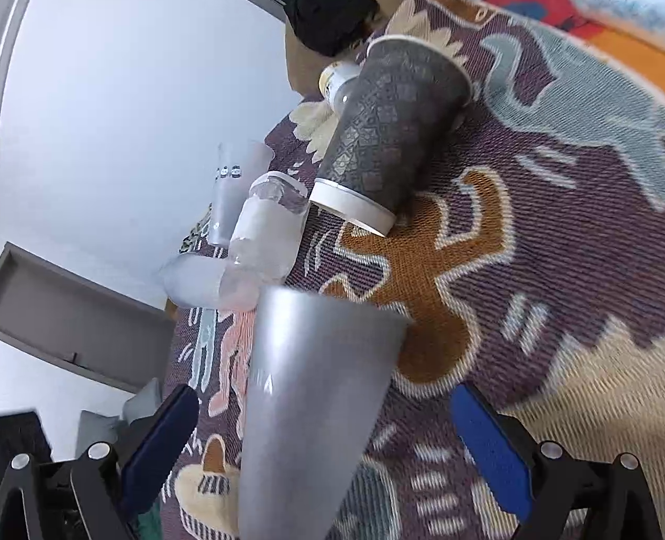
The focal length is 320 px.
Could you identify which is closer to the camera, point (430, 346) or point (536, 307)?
point (536, 307)

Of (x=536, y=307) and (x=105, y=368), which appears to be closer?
(x=536, y=307)

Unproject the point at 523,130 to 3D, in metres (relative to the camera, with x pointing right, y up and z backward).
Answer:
(0.126, 0.095, -0.172)

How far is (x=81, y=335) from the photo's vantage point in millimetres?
1966

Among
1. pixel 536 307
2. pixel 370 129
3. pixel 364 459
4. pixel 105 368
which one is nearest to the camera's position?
pixel 536 307

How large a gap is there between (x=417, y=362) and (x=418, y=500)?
0.252 feet

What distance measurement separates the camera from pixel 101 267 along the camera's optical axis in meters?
2.24

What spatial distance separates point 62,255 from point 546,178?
301.3 cm

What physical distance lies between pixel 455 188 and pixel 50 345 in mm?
2773

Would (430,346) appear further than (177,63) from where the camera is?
No

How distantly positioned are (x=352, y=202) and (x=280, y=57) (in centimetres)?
157.6

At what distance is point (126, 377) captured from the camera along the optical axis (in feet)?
7.01

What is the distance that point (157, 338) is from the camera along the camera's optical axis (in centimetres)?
253.0

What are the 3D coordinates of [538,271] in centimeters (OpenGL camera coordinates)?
(10.1, 0.1, -13.6)

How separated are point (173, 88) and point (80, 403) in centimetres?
221.8

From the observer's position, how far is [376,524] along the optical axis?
135 mm

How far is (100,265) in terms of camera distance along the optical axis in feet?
7.37

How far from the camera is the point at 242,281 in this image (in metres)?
0.33

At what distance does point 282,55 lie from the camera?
1.34m

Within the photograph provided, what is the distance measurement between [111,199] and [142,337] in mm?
1244

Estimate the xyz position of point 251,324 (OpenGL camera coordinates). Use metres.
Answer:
(-0.088, -0.059, -0.338)

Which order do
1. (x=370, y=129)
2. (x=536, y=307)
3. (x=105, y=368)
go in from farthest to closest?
(x=105, y=368), (x=370, y=129), (x=536, y=307)

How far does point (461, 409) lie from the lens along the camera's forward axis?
0.334 feet
